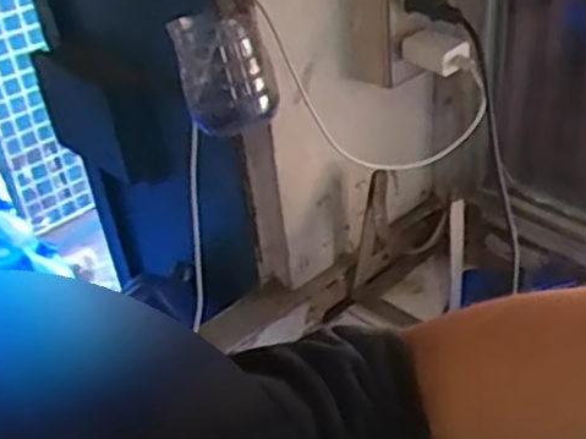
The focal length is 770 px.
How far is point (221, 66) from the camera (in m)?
0.636
